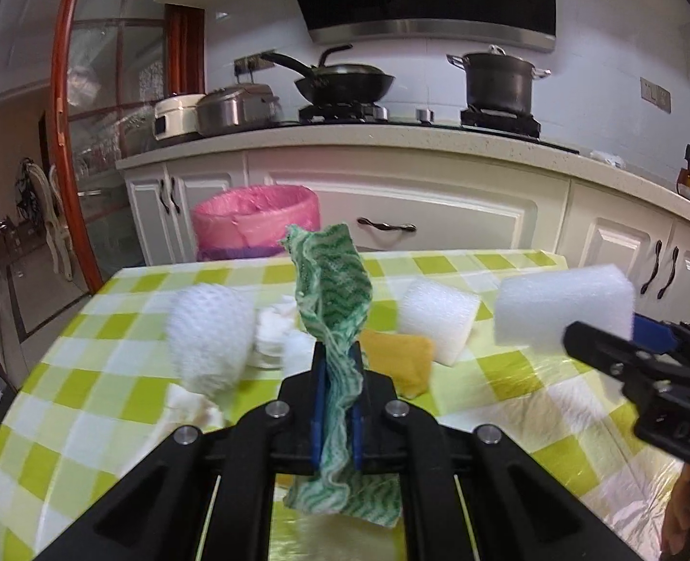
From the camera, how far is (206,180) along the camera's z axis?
30.51 inches

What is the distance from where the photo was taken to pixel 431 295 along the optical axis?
10.71 inches

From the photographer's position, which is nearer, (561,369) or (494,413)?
(494,413)

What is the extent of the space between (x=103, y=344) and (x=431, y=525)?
0.389 m

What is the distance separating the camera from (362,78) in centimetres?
66.4

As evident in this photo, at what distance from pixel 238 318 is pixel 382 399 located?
0.565ft

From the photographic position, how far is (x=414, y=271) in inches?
16.49

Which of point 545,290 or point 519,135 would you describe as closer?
point 545,290

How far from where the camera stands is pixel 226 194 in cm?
59.8

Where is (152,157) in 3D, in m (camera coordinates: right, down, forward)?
(-0.653, -0.419, 0.799)

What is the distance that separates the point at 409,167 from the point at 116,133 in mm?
1382

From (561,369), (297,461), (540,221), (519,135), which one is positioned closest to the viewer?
(297,461)

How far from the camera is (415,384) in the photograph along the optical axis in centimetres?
22.0

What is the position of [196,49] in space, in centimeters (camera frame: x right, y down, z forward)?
(-79.1, -125.0, 109.0)

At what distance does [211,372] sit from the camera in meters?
0.194

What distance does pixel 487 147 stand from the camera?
0.435m

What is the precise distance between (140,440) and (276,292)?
0.801 ft

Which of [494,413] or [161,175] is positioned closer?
[494,413]

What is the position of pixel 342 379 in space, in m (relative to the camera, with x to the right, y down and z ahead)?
(-0.001, 0.030, 0.087)

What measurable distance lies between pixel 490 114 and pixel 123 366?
2.804ft

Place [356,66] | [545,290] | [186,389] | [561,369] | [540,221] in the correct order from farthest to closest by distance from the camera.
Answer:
1. [356,66]
2. [540,221]
3. [561,369]
4. [186,389]
5. [545,290]

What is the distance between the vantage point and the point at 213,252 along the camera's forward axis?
0.483 meters

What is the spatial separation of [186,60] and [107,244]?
3.515ft
